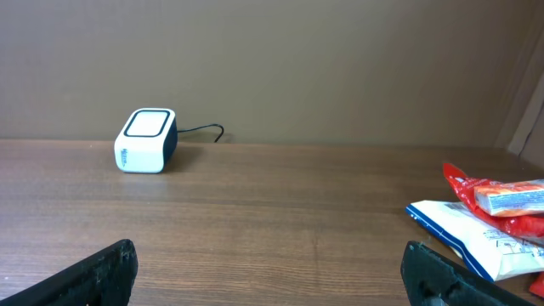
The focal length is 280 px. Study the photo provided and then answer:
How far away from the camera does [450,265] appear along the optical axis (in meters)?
0.07

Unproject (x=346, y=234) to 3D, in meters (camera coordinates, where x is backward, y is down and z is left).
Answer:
(-0.372, 0.111, -0.104)

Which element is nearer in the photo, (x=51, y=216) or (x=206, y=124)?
(x=51, y=216)

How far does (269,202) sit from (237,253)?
113 mm

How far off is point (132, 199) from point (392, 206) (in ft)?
1.35

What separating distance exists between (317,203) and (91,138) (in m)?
0.56

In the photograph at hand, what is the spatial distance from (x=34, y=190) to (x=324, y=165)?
0.51 m

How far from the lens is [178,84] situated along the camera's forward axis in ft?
1.96

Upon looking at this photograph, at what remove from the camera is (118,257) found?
84mm

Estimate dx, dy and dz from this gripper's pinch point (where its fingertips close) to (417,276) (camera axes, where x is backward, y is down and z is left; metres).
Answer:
(0.010, 0.004, -0.046)

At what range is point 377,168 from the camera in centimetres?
54.0

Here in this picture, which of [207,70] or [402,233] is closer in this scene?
[402,233]

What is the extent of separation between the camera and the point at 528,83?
23.02 inches

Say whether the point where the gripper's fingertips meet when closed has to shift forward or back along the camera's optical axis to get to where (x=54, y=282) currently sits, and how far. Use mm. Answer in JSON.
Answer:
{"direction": "back", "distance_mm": 31}

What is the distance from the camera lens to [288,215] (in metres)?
0.41

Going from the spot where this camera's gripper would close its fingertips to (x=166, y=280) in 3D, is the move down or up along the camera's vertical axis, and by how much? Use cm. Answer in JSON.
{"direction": "down", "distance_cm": 10.6}

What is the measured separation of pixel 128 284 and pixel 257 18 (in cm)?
54.2

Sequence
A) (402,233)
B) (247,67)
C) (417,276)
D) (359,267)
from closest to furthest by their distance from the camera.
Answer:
(417,276) < (359,267) < (402,233) < (247,67)

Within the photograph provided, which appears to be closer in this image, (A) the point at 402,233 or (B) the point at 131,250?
(B) the point at 131,250

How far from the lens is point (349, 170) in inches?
20.89

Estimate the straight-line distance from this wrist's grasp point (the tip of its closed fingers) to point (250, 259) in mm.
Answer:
254

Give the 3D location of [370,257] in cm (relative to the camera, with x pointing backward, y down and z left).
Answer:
(-33.6, 12.9, -12.3)

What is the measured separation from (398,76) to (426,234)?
0.35m

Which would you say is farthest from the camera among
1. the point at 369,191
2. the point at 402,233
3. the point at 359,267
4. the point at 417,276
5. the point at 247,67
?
the point at 247,67

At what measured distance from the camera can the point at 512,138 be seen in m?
0.63

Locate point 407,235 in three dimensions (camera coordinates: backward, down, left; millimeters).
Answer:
(-371, 113, -187)

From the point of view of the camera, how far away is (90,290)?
71 millimetres
